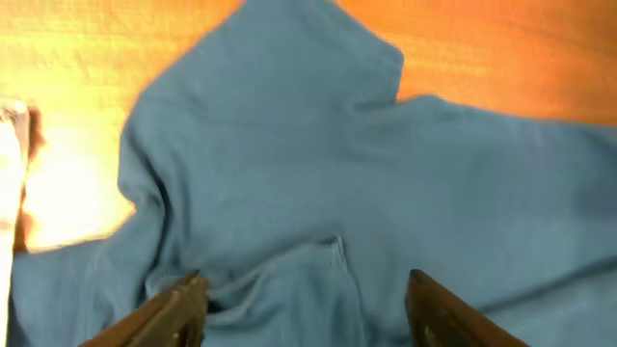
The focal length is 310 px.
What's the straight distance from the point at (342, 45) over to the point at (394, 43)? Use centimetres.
The point at (342, 45) and the point at (394, 43) sit about 6.7 centimetres from each other.
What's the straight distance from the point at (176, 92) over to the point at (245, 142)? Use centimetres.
The point at (176, 92) and the point at (245, 142) sit about 7.4 centimetres from each other.
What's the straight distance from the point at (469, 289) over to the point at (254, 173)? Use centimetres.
The point at (469, 289) and the point at (254, 173) sit about 24.9 centimetres from each other.
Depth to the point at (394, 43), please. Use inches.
The point at (394, 43) sits 14.1 inches from the camera.
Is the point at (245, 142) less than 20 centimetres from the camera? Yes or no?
No
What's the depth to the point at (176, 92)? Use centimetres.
In this image, the depth of the point at (176, 92) is roughly 27.5 centimetres.
